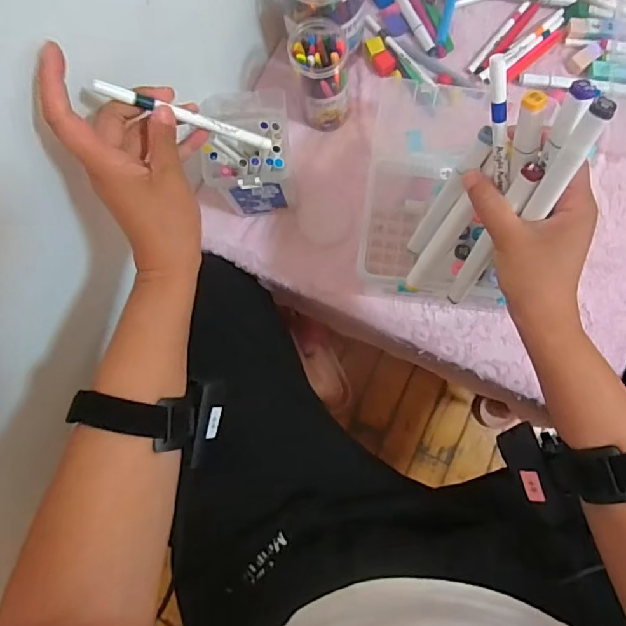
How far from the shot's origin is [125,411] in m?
0.369

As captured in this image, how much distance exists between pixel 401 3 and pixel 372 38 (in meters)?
0.067

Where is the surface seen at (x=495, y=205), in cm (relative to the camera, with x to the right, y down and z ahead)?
(12.2, -7.2, 32.2)

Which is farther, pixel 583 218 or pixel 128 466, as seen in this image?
pixel 128 466

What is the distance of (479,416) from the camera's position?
1015mm

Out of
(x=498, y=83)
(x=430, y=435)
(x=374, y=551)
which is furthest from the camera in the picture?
(x=430, y=435)

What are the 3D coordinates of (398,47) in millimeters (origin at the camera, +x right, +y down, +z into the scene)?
(108, -337, 607)

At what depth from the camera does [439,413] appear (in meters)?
1.035

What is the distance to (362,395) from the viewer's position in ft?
3.429

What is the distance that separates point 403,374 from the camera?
40.32 inches

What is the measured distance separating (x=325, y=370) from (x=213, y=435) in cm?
54.7

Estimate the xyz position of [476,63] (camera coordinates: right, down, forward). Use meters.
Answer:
(0.206, -0.316, 0.598)

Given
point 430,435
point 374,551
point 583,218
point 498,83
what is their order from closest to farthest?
point 498,83
point 583,218
point 374,551
point 430,435

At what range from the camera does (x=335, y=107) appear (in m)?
0.560

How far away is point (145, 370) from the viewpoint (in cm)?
35.8

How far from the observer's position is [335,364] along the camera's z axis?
1013mm

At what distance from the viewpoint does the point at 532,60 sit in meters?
0.595

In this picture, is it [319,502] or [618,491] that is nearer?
[618,491]

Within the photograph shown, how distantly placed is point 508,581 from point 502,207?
32.9 cm

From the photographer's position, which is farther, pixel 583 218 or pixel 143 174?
pixel 143 174

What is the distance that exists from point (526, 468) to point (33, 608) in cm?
31.7

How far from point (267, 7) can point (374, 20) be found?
5.50 inches

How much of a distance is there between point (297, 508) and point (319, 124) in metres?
0.429
